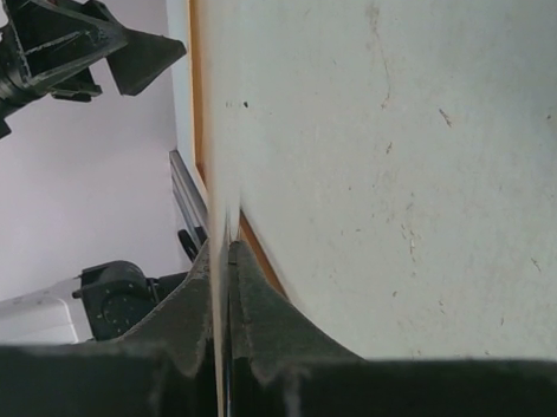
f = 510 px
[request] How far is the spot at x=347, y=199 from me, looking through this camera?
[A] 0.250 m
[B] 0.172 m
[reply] [A]
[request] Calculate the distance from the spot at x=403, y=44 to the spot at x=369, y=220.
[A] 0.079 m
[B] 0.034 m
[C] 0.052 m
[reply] [A]
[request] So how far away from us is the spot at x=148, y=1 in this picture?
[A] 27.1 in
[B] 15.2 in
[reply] [A]
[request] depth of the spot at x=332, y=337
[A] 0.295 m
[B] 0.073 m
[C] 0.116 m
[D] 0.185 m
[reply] [A]
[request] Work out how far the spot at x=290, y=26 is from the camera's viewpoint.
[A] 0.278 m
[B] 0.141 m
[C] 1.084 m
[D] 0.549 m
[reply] [A]
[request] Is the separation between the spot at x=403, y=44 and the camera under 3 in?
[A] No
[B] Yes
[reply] [A]
